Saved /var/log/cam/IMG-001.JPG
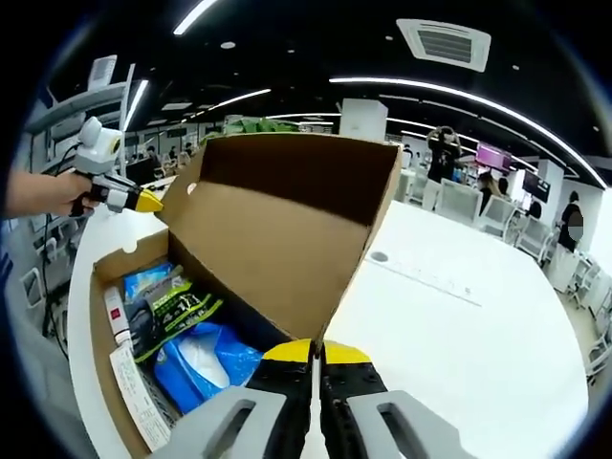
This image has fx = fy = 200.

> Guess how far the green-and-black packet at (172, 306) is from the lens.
0.18 meters.
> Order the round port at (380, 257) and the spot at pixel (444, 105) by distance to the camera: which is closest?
The round port at (380, 257).
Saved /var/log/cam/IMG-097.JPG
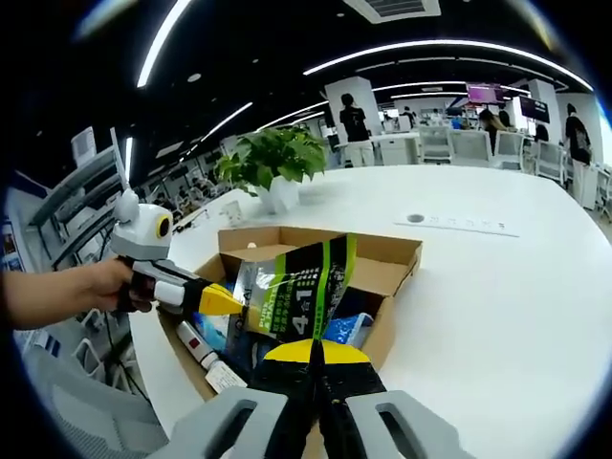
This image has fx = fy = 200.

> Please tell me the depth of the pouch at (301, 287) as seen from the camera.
0.14 meters.
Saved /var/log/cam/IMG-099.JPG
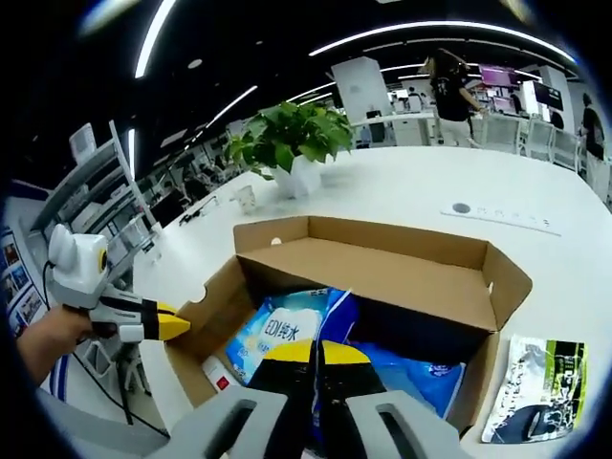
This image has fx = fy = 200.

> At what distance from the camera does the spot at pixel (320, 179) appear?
0.65 meters.
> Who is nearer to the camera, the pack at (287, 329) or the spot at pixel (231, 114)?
The pack at (287, 329).
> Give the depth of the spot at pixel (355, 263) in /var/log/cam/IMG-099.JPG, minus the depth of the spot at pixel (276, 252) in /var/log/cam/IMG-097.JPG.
-0.13 meters.
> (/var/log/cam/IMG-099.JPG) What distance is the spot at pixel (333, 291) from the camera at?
0.16 meters.
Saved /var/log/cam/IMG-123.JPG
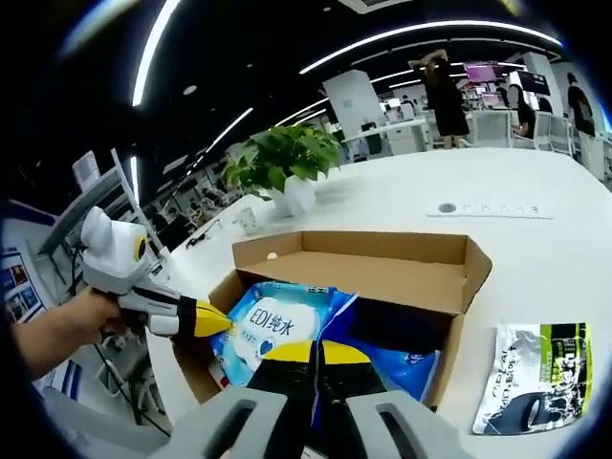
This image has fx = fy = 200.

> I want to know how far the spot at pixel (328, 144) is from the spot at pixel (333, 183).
0.29 meters.
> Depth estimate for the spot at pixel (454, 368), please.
0.13 meters.
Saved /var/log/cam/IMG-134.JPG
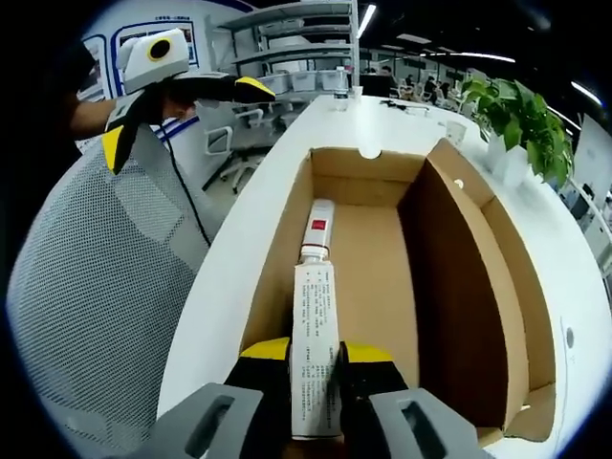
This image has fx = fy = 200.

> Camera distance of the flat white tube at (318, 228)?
0.22 meters.
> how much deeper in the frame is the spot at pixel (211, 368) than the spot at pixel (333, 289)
0.02 meters.
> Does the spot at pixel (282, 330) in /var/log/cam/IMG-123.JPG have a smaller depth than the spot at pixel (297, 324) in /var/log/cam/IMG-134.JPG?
No.
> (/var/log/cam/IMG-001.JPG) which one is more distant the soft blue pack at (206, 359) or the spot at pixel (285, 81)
The spot at pixel (285, 81).
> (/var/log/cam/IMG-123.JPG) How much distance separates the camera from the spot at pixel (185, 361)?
0.18 meters.
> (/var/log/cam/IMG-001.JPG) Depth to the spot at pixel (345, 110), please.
4.68 meters.
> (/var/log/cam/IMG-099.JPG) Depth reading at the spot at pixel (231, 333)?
0.26 meters.
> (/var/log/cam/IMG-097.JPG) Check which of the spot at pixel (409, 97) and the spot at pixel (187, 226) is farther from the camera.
The spot at pixel (409, 97).
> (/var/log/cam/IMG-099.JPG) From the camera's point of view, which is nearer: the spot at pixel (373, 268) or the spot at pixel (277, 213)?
The spot at pixel (373, 268).
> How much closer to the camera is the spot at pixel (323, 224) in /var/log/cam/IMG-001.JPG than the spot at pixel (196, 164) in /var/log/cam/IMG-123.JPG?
4.70 meters.
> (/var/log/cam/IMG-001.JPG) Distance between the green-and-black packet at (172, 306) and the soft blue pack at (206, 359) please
0.10 meters.
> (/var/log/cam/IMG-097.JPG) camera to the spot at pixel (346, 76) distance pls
3.96 meters.
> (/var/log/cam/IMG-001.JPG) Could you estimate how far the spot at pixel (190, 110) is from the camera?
4.11 meters.
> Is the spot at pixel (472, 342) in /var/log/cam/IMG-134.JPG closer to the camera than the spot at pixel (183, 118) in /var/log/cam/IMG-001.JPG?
Yes.
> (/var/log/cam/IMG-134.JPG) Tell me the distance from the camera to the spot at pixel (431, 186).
0.20 meters.
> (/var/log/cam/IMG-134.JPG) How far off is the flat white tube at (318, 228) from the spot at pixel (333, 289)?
0.10 meters.
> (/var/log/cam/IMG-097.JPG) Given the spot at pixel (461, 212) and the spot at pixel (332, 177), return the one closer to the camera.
The spot at pixel (461, 212).
